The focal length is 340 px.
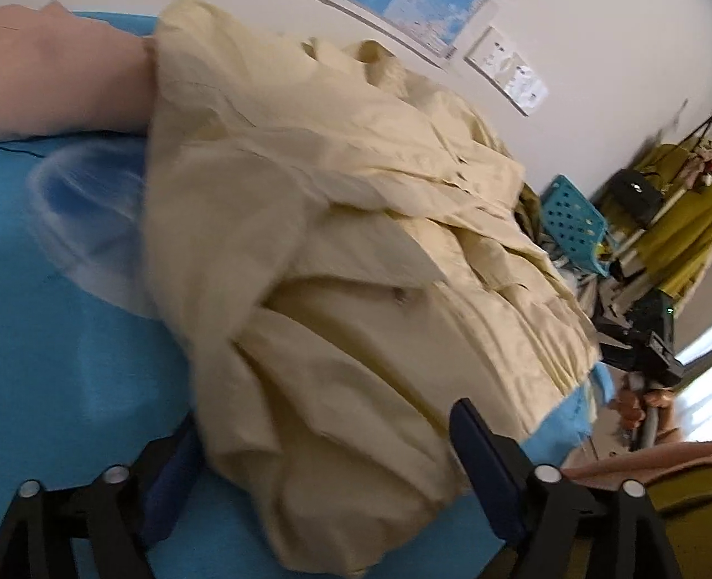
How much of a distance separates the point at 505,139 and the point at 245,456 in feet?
2.670

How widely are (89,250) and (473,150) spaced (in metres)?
0.453

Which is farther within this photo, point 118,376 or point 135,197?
point 135,197

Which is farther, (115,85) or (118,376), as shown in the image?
(115,85)

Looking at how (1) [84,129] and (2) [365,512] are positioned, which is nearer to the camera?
(2) [365,512]

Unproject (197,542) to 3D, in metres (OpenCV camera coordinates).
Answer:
(-0.054, 0.088, 0.085)

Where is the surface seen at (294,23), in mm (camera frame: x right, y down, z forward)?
(-75, -375, 362)

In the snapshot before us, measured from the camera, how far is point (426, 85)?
428mm

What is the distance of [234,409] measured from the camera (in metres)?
0.093

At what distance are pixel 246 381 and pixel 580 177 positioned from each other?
120.3 cm

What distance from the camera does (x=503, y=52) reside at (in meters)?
0.485

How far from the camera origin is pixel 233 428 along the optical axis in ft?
0.297

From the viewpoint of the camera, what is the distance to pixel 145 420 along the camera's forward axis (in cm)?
10.4

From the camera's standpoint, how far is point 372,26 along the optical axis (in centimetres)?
40.0

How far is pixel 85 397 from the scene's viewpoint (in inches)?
3.71

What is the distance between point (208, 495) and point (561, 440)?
0.325m

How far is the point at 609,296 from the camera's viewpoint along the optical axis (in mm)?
1145

